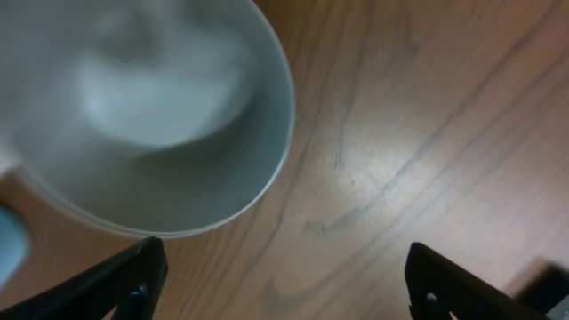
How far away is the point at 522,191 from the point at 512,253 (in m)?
0.057

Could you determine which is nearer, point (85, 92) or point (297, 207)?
point (85, 92)

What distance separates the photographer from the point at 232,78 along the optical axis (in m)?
0.155

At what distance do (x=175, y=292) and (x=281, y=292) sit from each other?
7.9cm

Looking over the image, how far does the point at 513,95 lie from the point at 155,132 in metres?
0.211

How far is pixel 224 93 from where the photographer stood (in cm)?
15.8

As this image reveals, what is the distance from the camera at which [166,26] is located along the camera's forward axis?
143 millimetres

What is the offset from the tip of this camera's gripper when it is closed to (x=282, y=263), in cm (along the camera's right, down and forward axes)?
(0.0, 4.1, 11.3)

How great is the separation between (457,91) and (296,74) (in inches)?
3.72

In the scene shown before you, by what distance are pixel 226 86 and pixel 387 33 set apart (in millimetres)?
90

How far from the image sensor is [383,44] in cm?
15.3

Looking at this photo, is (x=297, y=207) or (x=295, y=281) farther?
(x=295, y=281)

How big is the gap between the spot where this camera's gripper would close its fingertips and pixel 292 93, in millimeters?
94

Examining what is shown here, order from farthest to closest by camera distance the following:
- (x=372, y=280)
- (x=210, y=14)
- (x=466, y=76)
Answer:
(x=372, y=280)
(x=466, y=76)
(x=210, y=14)

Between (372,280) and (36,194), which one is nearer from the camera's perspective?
(36,194)

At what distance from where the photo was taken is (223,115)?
162 millimetres

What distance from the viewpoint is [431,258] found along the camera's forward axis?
0.081 meters

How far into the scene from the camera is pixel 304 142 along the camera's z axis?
0.565ft

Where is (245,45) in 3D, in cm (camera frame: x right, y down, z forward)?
(-1.9, -5.8, 14.9)

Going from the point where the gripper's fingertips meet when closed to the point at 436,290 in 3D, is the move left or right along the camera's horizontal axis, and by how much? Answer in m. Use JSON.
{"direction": "right", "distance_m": 0.041}

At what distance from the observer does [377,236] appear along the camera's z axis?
0.204 m

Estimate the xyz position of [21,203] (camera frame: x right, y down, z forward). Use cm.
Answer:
(-15.9, 2.7, 17.5)

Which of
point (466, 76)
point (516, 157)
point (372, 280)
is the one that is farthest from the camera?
point (372, 280)

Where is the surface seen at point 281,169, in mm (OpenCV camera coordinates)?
(0, 6, 177)

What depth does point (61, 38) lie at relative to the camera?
0.464 ft

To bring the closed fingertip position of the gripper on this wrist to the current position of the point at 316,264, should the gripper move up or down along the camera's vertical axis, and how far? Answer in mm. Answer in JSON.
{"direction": "down", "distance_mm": 42}
